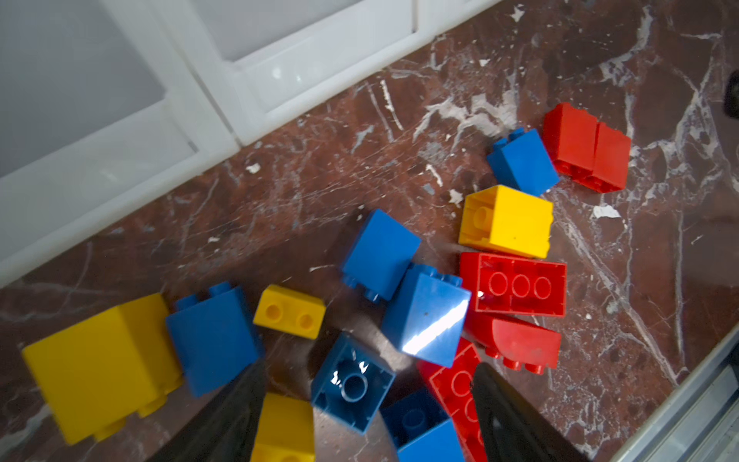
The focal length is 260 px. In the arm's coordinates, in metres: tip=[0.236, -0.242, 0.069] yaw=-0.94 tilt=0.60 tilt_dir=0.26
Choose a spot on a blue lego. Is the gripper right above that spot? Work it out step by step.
Blue lego: pixel (355, 377)
Where the gripper would land: (348, 339)
Offset right in the picture ≈ 0.004 m
Offset up in the picture ≈ -0.019 m
Picture right, in the arm's axes = (cos(yaw), sin(yaw)) = (cos(-0.94), sin(-0.94)) = (0.590, -0.808)
Picture up, in the arm's axes = (-sin(yaw), cos(yaw)) = (0.808, 0.590)
Move = offset right · picture right + offset up · picture up = 0.004 · (0.590, -0.808) + (-0.019) · (0.808, 0.590) = (-0.013, -0.014) m
Goal = tip + move = (0.236, -0.242) + (-0.013, -0.014) = (0.223, -0.256) m
Distance to move = √((-0.013)² + (-0.014)²) = 0.019 m
Lined up (within 0.02 m)? 0.019 < 0.02, so yes
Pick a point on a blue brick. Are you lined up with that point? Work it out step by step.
Blue brick: pixel (427, 308)
Where the gripper would land: (348, 339)
Offset right in the picture ≈ 0.038 m
Offset up in the picture ≈ 0.015 m
Picture right, in the arm's axes = (cos(yaw), sin(yaw)) = (cos(-0.94), sin(-0.94)) = (0.590, -0.808)
Picture up, in the arm's axes = (-sin(yaw), cos(yaw)) = (0.808, 0.590)
Move = offset right · picture right + offset up · picture up = 0.038 · (0.590, -0.808) + 0.015 · (0.808, 0.590) = (0.035, -0.022) m
Goal = tip + move = (0.236, -0.242) + (0.035, -0.022) = (0.271, -0.264) m
Distance to move = √(0.035² + (-0.022)²) = 0.041 m
Lined up (within 0.02 m)? 0.041 ≥ 0.02, so no
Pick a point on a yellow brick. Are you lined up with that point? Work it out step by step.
Yellow brick: pixel (106, 371)
Where the gripper would land: (348, 339)
Offset right in the picture ≈ -0.101 m
Offset up in the picture ≈ -0.002 m
Picture right, in the arm's axes = (cos(yaw), sin(yaw)) = (cos(-0.94), sin(-0.94)) = (0.590, -0.808)
Picture up, in the arm's axes = (-sin(yaw), cos(yaw)) = (0.808, 0.590)
Move = offset right · picture right + offset up · picture up = -0.101 · (0.590, -0.808) + (-0.002) · (0.808, 0.590) = (-0.061, 0.080) m
Goal = tip + move = (0.236, -0.242) + (-0.061, 0.080) = (0.175, -0.162) m
Distance to move = √((-0.061)² + 0.080²) = 0.101 m
Lined up (within 0.02 m)? 0.101 ≥ 0.02, so no
